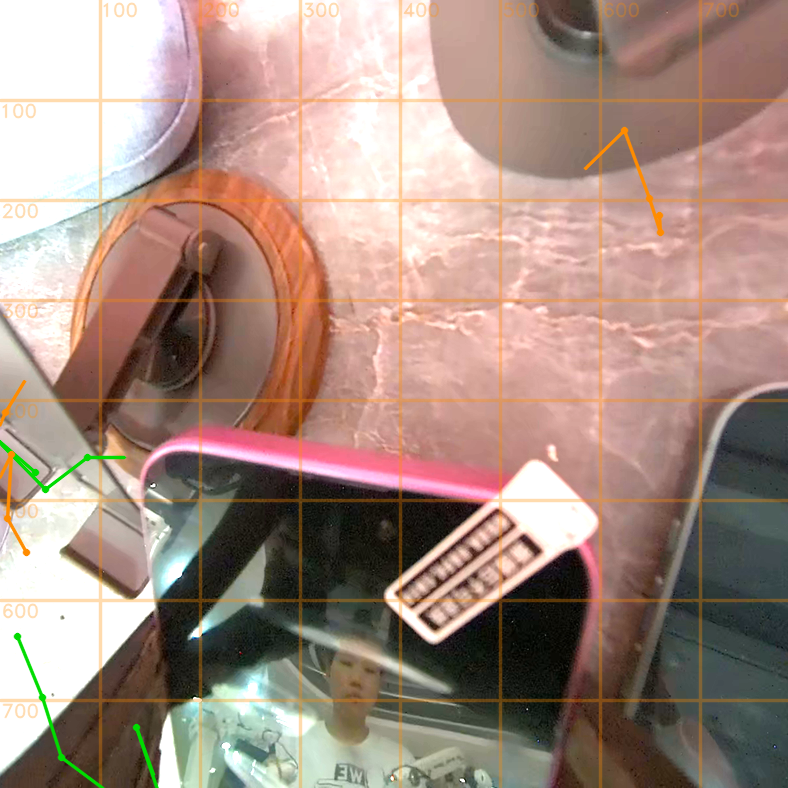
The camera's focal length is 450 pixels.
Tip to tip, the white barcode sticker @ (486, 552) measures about 3.1 cm.
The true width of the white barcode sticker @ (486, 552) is 1.1 cm.
